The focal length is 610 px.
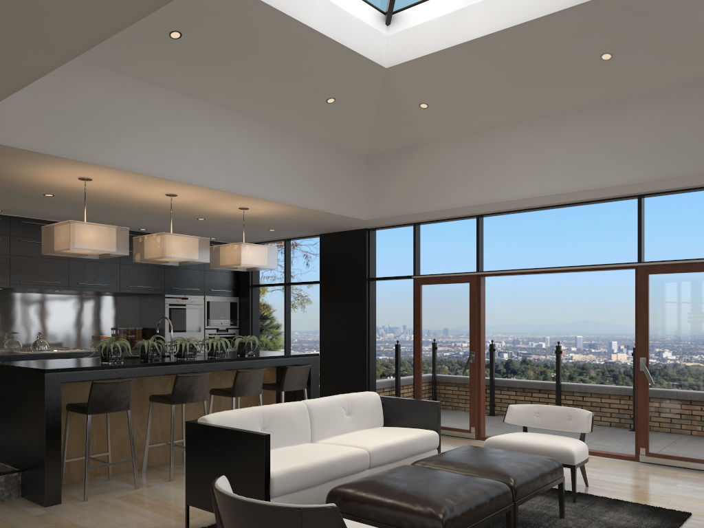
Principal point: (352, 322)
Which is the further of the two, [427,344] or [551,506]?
[427,344]

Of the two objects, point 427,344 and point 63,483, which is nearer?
point 63,483

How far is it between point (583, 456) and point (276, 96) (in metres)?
4.39

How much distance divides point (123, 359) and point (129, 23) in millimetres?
3418

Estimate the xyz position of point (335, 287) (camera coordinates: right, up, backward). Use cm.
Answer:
(-24, 51, -879)

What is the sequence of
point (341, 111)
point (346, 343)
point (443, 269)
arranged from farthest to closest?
1. point (346, 343)
2. point (443, 269)
3. point (341, 111)

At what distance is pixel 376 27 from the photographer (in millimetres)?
5753

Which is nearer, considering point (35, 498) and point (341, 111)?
point (35, 498)

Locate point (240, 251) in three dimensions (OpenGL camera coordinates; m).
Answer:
(-1.21, 0.77, -6.57)

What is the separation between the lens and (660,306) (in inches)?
238

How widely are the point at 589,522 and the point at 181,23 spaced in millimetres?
4843

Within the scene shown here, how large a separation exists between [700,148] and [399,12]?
3027 millimetres

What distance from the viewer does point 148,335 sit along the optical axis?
30.6 ft

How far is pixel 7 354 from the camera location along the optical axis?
7.51 meters

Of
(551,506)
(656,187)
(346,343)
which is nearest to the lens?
(551,506)

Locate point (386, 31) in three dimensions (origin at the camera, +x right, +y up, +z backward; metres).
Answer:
(0.33, 2.81, -5.87)

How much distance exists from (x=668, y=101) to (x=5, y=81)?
17.4 ft

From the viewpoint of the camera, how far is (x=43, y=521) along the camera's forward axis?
4.36 m

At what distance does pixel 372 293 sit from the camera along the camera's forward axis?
8478mm

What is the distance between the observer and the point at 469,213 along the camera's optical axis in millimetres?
7279

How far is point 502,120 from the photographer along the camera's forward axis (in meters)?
6.47

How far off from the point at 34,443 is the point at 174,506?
122cm

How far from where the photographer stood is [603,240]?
21.3ft
